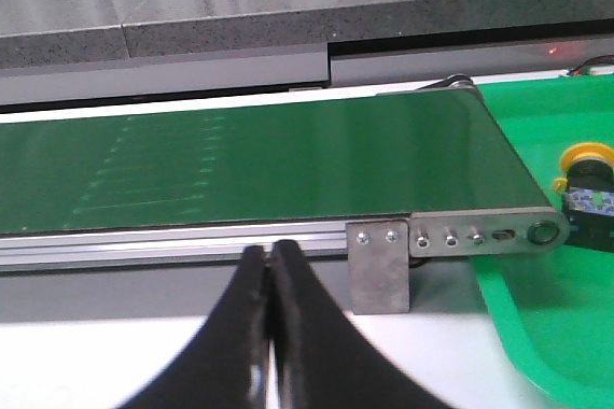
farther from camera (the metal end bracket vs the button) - the button
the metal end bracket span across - 3.4cm
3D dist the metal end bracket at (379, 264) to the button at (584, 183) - 16.4cm
